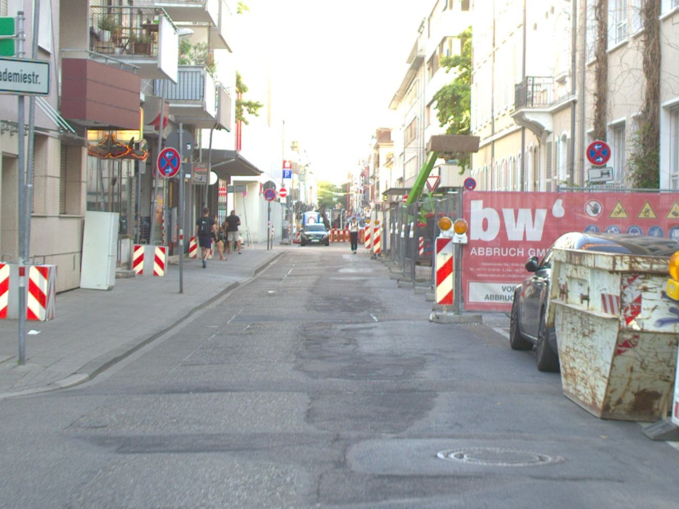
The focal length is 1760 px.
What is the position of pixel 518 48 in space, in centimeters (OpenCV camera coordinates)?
(708, -813, 6985)

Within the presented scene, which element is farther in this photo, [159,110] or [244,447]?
[159,110]

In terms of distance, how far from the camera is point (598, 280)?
13.8 m

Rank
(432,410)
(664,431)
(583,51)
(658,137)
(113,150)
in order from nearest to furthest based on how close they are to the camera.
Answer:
1. (664,431)
2. (432,410)
3. (658,137)
4. (113,150)
5. (583,51)

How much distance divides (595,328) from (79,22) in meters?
22.0

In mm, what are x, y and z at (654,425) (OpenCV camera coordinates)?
(2358, 1274, 13192)

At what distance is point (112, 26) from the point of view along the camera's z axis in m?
37.6

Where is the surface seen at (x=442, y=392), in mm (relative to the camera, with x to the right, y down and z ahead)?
(887, 1179, 15190)

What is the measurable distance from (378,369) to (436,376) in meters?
0.99

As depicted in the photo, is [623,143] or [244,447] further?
[623,143]

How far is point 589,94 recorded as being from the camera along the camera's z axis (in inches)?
1900

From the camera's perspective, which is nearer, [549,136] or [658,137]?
[658,137]

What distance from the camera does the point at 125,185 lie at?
130 feet

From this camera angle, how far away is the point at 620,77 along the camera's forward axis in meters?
43.7

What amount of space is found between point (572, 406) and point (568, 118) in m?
39.5

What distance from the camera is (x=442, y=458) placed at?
10.8m

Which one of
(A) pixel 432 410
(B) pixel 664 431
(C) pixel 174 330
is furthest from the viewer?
(C) pixel 174 330

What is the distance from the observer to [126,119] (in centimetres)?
3214

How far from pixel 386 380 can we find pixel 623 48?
94.1 ft

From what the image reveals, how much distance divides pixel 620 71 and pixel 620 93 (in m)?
0.55

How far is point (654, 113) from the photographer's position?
36.6 metres

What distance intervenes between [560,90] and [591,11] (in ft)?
23.1

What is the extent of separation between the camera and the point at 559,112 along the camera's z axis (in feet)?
174
